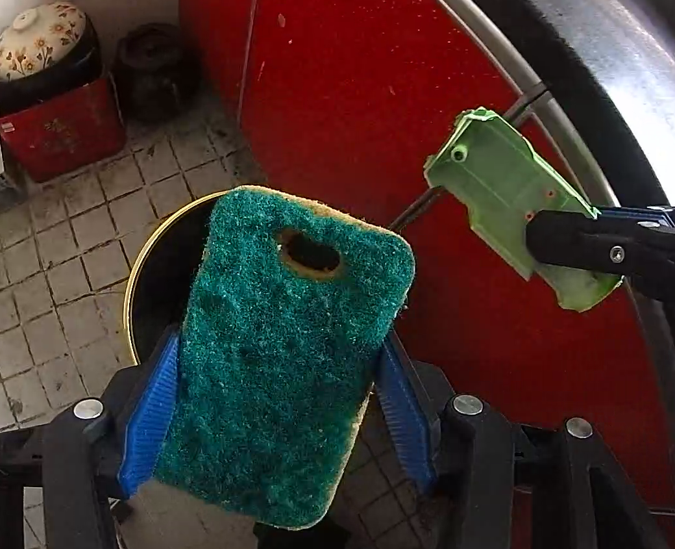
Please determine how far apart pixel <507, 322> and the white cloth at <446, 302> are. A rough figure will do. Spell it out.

No white cloth in view

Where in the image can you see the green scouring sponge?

<281, 354>

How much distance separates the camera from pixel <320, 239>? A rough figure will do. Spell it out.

Eleven centimetres

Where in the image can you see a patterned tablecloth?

No patterned tablecloth visible

